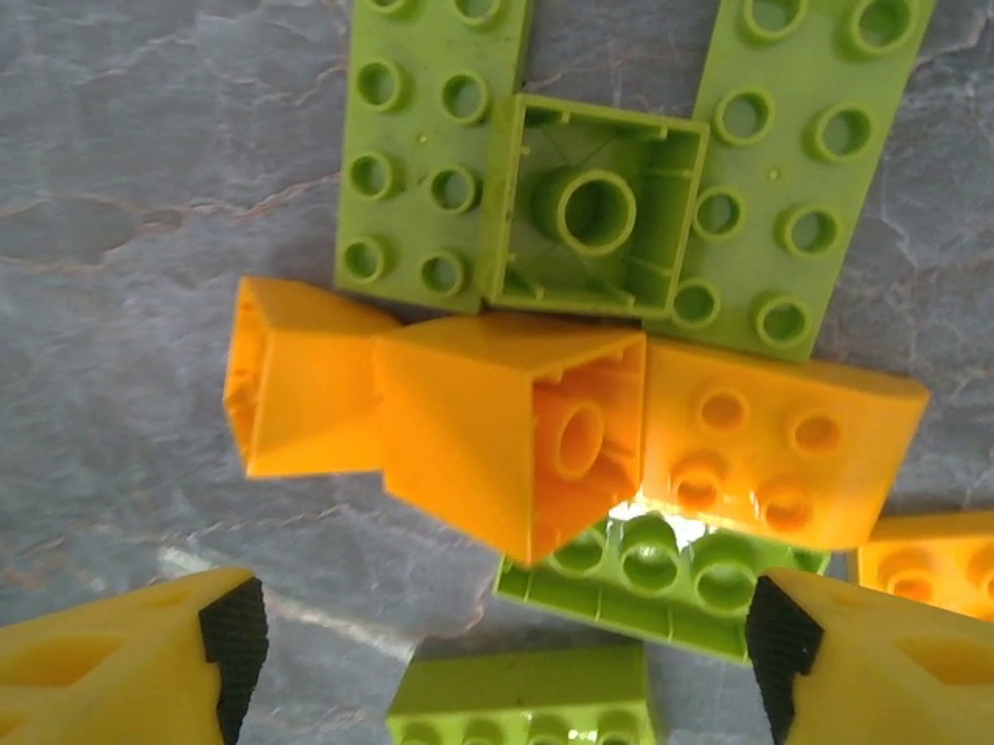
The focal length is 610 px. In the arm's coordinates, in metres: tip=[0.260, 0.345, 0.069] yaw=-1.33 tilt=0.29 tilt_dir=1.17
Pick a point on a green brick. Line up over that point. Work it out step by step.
Green brick: at (623, 578)
Where the gripper would land: (509, 585)
Gap right in the picture ≈ 0.017 m
Gap up in the picture ≈ -0.020 m
Picture right, in the arm's axes = (cos(yaw), sin(yaw)) = (cos(-1.33), sin(-1.33)) = (0.238, -0.971)
Picture up, in the arm's axes = (-sin(yaw), cos(yaw)) = (0.971, 0.238)
Move = gap right × picture right + gap up × picture up = 0.017 × (0.238, -0.971) + (-0.020) × (0.971, 0.238) = (-0.015, -0.021) m
Goal = tip + move = (0.260, 0.345) + (-0.015, -0.021) = (0.245, 0.324) m
Length of the move = √((-0.015)² + (-0.021)²) = 0.026 m
Lined up before the move (within 0.02 m)? 0.026 ≥ 0.02, so no
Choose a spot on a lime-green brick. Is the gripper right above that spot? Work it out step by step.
Lime-green brick: at (564, 697)
Where the gripper would land: (509, 585)
Gap right in the picture ≈ 0.006 m
Gap up in the picture ≈ -0.052 m
Picture right, in the arm's axes = (cos(yaw), sin(yaw)) = (cos(-1.33), sin(-1.33)) = (0.238, -0.971)
Picture up, in the arm's axes = (-sin(yaw), cos(yaw)) = (0.971, 0.238)
Move = gap right × picture right + gap up × picture up = 0.006 × (0.238, -0.971) + (-0.052) × (0.971, 0.238) = (-0.049, -0.018) m
Goal = tip + move = (0.260, 0.345) + (-0.049, -0.018) = (0.211, 0.327) m
Length of the move = √((-0.049)² + (-0.018)²) = 0.052 m
Lined up (within 0.02 m)? 0.052 ≥ 0.02, so no
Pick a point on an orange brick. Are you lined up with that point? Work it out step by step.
Orange brick: at (764, 449)
Where the gripper would land: (509, 585)
Gap right in the picture ≈ 0.041 m
Gap up in the picture ≈ 0.015 m
Picture right, in the arm's axes = (cos(yaw), sin(yaw)) = (cos(-1.33), sin(-1.33)) = (0.238, -0.971)
Picture up, in the arm's axes = (-sin(yaw), cos(yaw)) = (0.971, 0.238)
Move = gap right × picture right + gap up × picture up = 0.041 × (0.238, -0.971) + 0.015 × (0.971, 0.238) = (0.024, -0.036) m
Goal = tip + move = (0.260, 0.345) + (0.024, -0.036) = (0.284, 0.309) m
Length of the move = √(0.024² + (-0.036)²) = 0.043 m
Lined up (within 0.02 m)? 0.043 ≥ 0.02, so no
